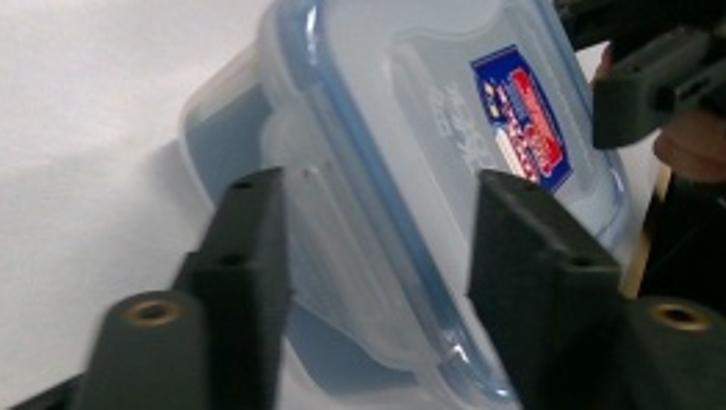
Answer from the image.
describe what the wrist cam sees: A clear plastic container with a labelled lid sits tilted in the view over a white surface. Dark gripper fingers are at the bottom of the frame, and another dark gripper-like part is at the upper right with what looks like a hand behind it.
Find out if pixel column 164, row 245 is farther than 3.5 inches from the camera
Write 1 for yes and 0 for no. 1
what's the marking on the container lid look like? blue and red printed label
For my depth test, please say which of pixel column 616, row 101 and the box near column 405, row 112 is the farther object. pixel column 616, row 101
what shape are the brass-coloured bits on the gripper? They're round, like small rings.
Please report the distance between the lens and pixel column 491, row 295. Answer in inches. 3.8 inches
